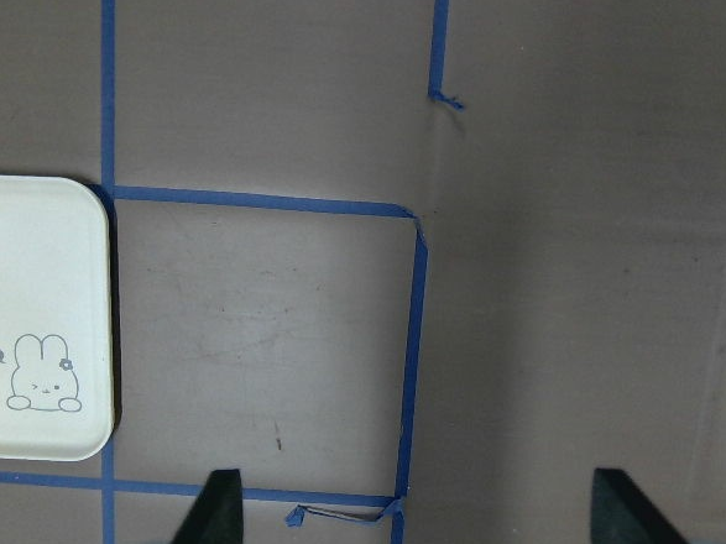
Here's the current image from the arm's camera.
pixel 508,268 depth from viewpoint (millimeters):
439
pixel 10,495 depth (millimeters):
477
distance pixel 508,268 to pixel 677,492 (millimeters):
237
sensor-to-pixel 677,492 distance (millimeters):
465
